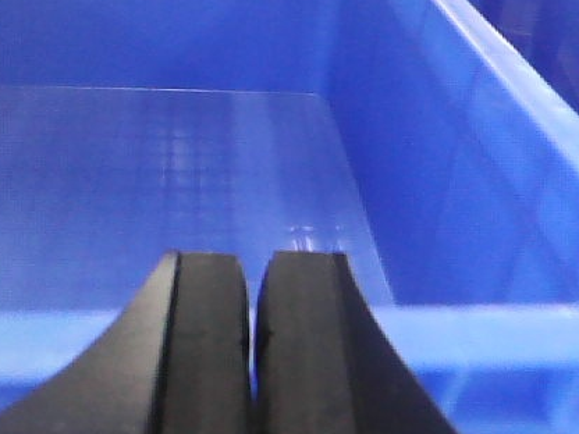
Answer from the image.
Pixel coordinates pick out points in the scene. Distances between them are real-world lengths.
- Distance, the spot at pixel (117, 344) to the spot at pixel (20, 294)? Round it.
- 0.29m.
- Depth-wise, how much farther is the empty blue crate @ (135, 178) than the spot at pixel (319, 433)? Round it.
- 0.36m.
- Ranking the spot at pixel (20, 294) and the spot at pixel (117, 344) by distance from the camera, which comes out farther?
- The spot at pixel (20, 294).
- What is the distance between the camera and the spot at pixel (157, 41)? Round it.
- 0.51m.
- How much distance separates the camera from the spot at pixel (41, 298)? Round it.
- 0.35m.
